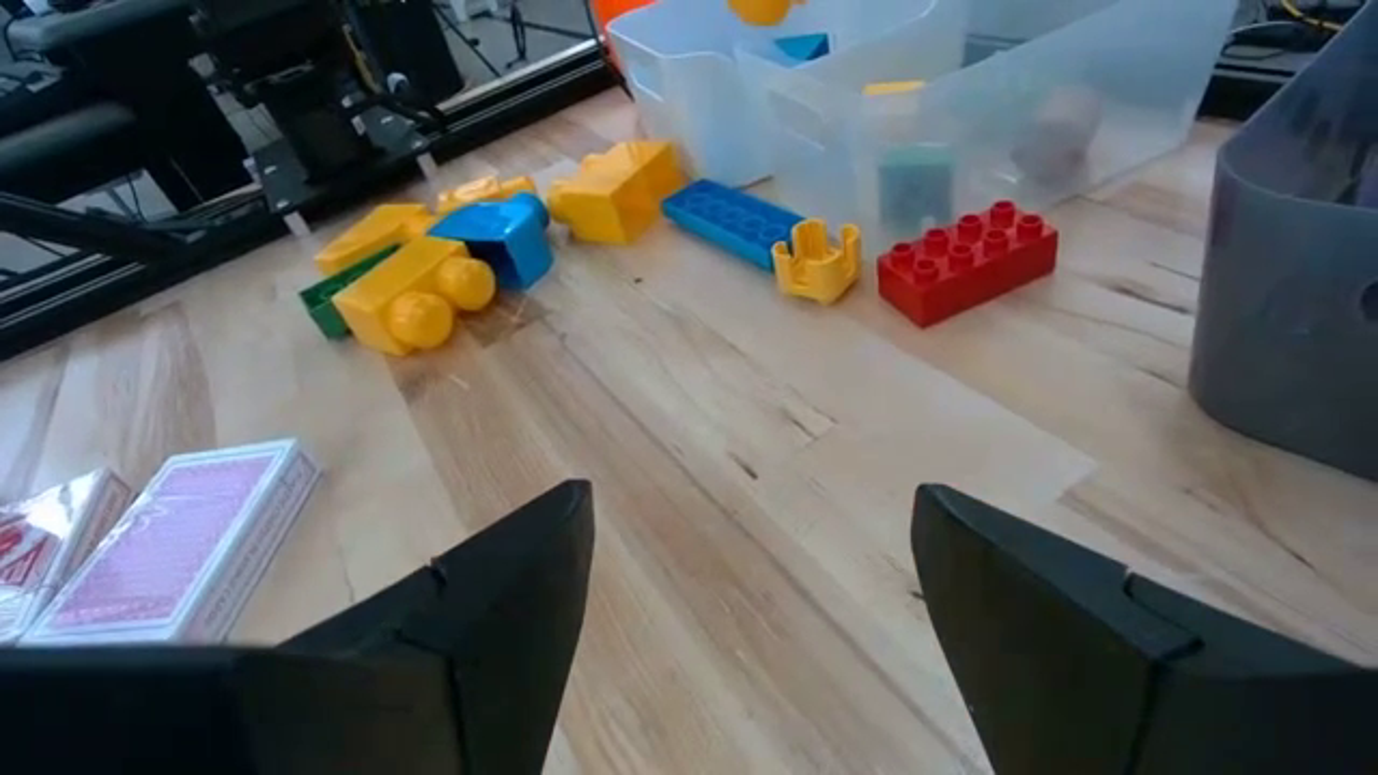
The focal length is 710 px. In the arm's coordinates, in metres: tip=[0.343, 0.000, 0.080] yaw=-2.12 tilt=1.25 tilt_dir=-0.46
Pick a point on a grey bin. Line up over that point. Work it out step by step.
Grey bin: at (1284, 347)
Going straight down, the gripper lands at: (835, 764)
Gap right in the picture ≈ 0.135 m
Gap up in the picture ≈ 0.076 m
Picture right, in the arm's axes = (cos(yaw), sin(yaw)) = (cos(-2.12), sin(-2.12)) = (-0.522, -0.853)
Picture up, in the arm's axes = (-sin(yaw), cos(yaw)) = (0.853, -0.522)
Move = gap right * picture right + gap up * picture up = 0.135 * (-0.522, -0.853) + 0.076 * (0.853, -0.522) = (-0.006, -0.155) m
Target = tip + move = (0.343, 0.000) + (-0.006, -0.155) = (0.337, -0.155) m
Length of the move = sqrt((-0.006)^2 + (-0.155)^2) = 0.155 m
Lined up already (within 0.02 m)? 0.155 >= 0.02, so no
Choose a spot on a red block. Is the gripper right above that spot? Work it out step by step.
Red block: at (974, 259)
Going straight down, the gripper lands at: (835, 764)
Gap right in the picture ≈ 0.085 m
Gap up in the picture ≈ 0.172 m
Picture right, in the arm's axes = (cos(yaw), sin(yaw)) = (cos(-2.12), sin(-2.12)) = (-0.522, -0.853)
Picture up, in the arm's axes = (-sin(yaw), cos(yaw)) = (0.853, -0.522)
Move = gap right * picture right + gap up * picture up = 0.085 * (-0.522, -0.853) + 0.172 * (0.853, -0.522) = (0.102, -0.162) m
Target = tip + move = (0.343, 0.000) + (0.102, -0.162) = (0.445, -0.162) m
Length of the move = sqrt(0.102^2 + (-0.162)^2) = 0.191 m
Lined up (within 0.02 m)? 0.191 >= 0.02, so no
